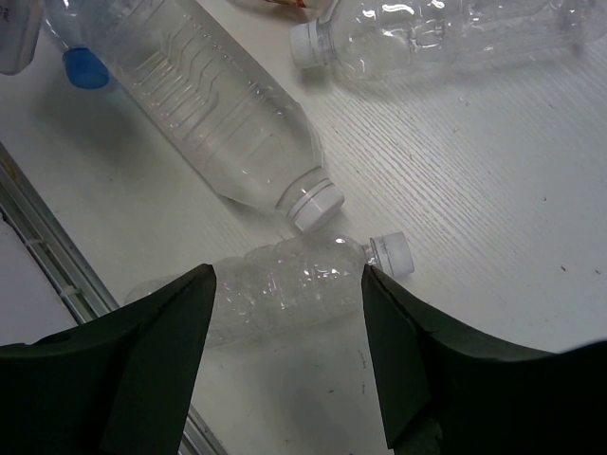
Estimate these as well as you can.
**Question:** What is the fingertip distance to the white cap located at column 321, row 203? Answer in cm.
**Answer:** roughly 10.4 cm

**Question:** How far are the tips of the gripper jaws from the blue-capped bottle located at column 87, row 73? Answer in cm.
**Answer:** The blue-capped bottle located at column 87, row 73 is 28.3 cm away.

